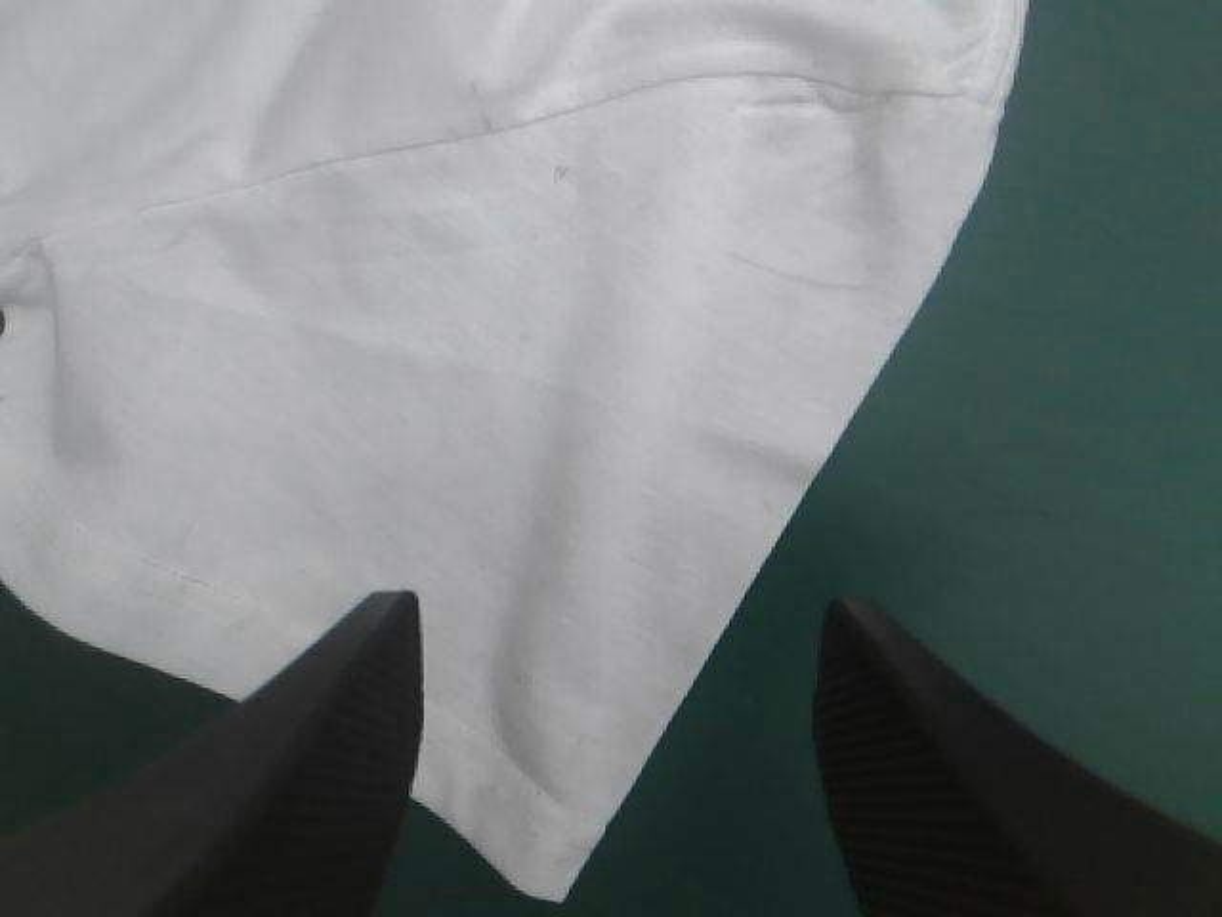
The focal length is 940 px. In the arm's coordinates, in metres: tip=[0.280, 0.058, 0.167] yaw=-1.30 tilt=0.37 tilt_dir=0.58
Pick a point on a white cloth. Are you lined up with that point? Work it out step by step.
White cloth: at (489, 306)
Spot straight below the gripper: (658, 559)
Offset right in the picture: about -0.040 m
Offset up in the picture: about 0.055 m
Picture right, in the arm's axes = (cos(yaw), sin(yaw)) = (cos(-1.30), sin(-1.30)) = (0.267, -0.964)
Picture up, in the arm's axes = (-sin(yaw), cos(yaw)) = (0.964, 0.267)
Move = offset right * picture right + offset up * picture up = -0.040 * (0.267, -0.964) + 0.055 * (0.964, 0.267) = (0.042, 0.053) m
Target = tip + move = (0.280, 0.058) + (0.042, 0.053) = (0.322, 0.111) m
Distance to move = sqrt(0.042^2 + 0.053^2) = 0.068 m
Lined up (within 0.02 m)? 0.068 >= 0.02, so no
